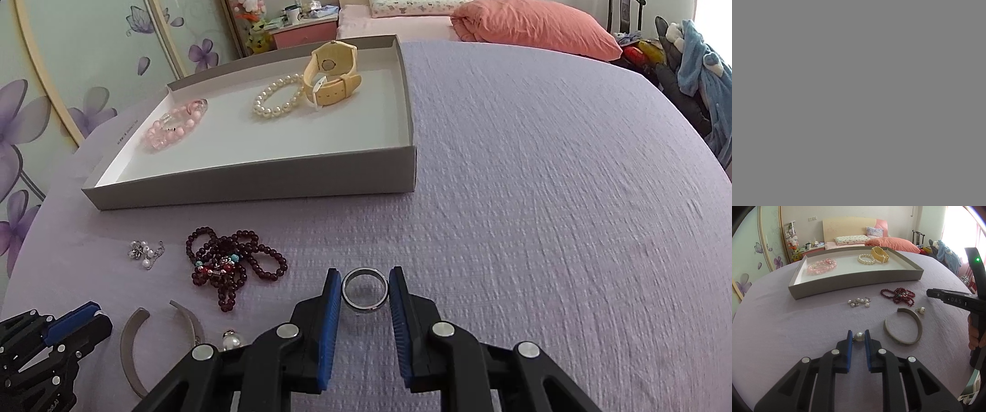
Let me know the depth of the purple tablecloth at (779,317).
5.7 inches
Let me know the depth of the surface at (809,341).
4.8 inches
Let me know the depth of the grey tray at (856,280).
7.2 inches
Let me know the depth of the surface at (826,244).
60.5 inches
